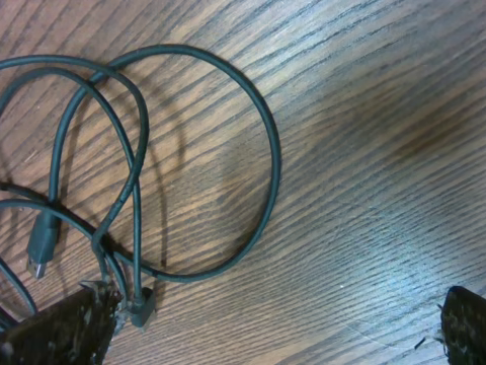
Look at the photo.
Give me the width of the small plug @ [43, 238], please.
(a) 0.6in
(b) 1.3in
(a) 0.6in
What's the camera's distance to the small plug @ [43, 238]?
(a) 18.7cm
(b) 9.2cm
(a) 18.7cm
